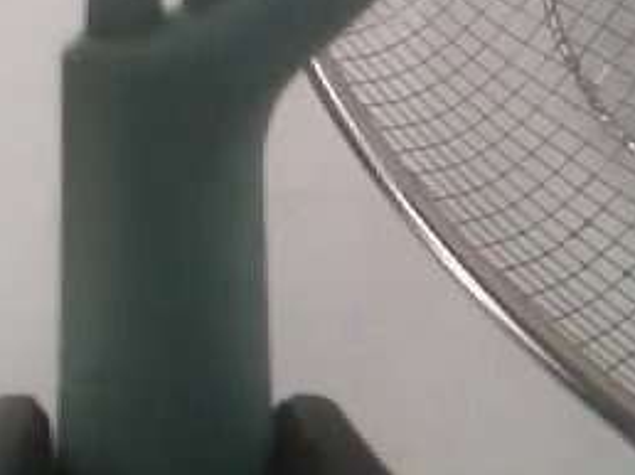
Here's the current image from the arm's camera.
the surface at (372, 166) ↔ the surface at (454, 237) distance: 2 cm.
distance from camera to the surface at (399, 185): 24 cm.
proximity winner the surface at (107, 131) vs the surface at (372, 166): The surface at (107, 131).
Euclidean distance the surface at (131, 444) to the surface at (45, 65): 26 cm.
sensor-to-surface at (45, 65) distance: 35 cm.
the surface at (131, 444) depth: 10 cm.
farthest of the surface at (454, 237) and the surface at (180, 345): The surface at (454, 237).
